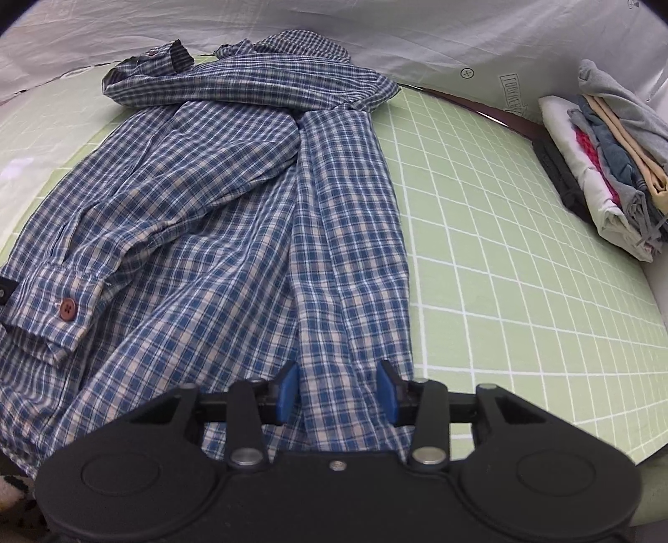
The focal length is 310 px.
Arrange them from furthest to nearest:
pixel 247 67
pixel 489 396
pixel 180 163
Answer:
pixel 247 67
pixel 180 163
pixel 489 396

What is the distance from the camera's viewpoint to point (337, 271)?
0.202 metres

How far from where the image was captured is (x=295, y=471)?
0.169 ft

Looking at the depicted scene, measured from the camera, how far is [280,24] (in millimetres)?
421

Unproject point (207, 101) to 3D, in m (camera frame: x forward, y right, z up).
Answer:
(0.253, -0.136, 0.190)

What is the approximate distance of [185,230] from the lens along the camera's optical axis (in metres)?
0.181

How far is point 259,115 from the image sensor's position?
10.61 inches

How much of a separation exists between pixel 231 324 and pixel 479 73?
0.617 meters

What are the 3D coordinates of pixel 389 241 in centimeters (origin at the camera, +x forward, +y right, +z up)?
(20.8, 3.2, 3.2)

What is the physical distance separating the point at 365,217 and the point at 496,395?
16.0cm

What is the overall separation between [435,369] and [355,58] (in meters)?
0.570

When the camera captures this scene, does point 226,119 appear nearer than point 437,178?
Yes

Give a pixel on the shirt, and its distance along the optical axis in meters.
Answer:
[234, 208], 0.217 meters

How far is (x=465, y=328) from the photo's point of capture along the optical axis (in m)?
0.222

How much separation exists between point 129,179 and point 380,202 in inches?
7.37

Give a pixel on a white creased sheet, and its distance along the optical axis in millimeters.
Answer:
(375, 29), 426 millimeters

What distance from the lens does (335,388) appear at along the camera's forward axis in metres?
0.151

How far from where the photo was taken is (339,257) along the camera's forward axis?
0.674 ft

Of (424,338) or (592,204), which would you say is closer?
(424,338)
